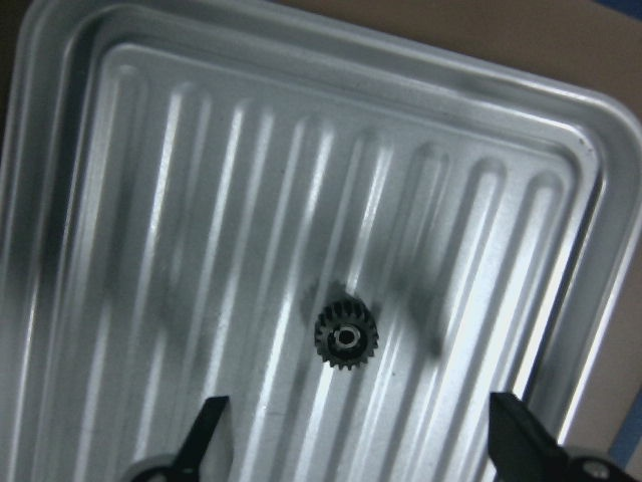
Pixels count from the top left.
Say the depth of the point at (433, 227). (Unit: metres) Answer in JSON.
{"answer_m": 0.160}
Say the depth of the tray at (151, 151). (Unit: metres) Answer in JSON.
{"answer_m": 0.153}
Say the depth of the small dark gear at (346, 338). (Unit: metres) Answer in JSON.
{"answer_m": 0.157}
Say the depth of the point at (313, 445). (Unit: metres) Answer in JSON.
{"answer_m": 0.173}
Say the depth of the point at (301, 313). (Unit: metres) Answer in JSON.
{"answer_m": 0.164}
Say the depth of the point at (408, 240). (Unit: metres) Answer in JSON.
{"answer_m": 0.161}
